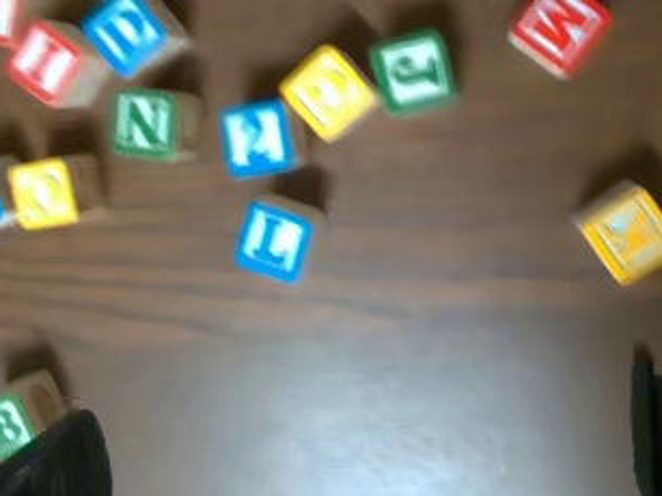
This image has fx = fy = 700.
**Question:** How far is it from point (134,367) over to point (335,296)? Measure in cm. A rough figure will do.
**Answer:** 12

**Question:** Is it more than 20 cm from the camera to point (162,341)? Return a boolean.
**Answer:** True

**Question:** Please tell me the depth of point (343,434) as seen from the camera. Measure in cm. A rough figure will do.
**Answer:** 36

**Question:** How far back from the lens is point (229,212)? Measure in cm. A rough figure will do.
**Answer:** 35

